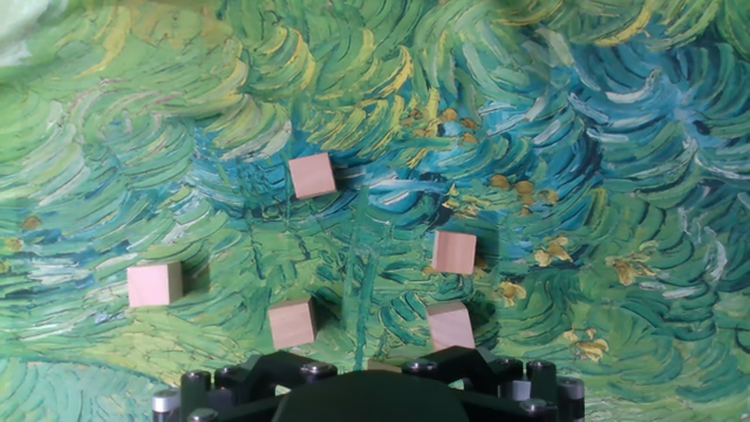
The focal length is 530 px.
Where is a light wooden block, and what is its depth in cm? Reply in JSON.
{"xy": [451, 333], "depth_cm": 39.8}
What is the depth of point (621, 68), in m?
0.43
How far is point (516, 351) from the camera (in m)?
0.42
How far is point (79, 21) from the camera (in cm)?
41.8
